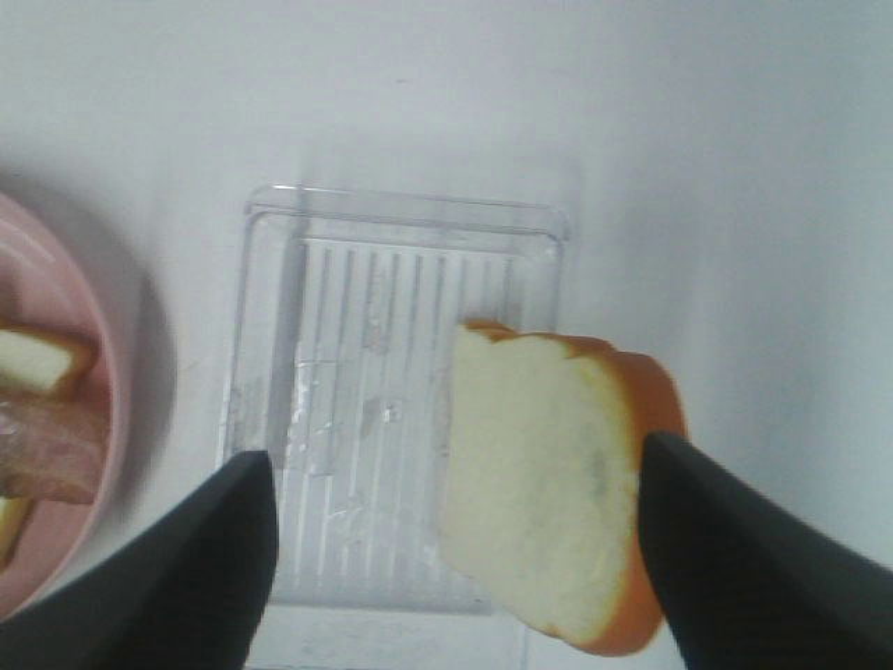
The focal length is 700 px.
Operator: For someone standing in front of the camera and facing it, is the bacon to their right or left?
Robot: right
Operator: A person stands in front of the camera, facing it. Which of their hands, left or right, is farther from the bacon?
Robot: left
